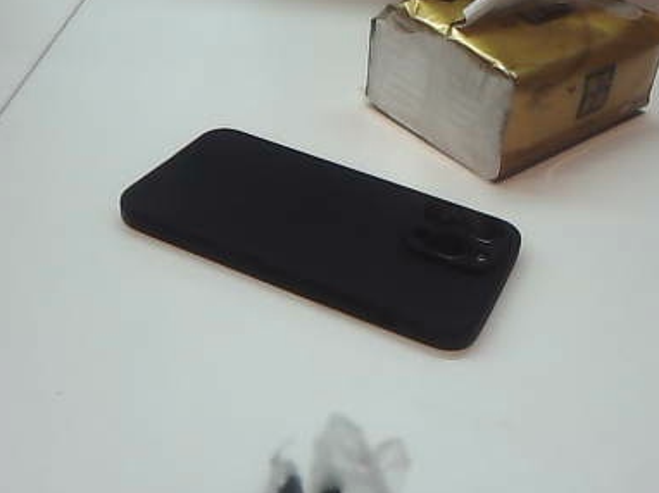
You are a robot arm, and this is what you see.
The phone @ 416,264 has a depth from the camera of 31.3 cm.
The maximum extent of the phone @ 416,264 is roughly 16.1 cm.
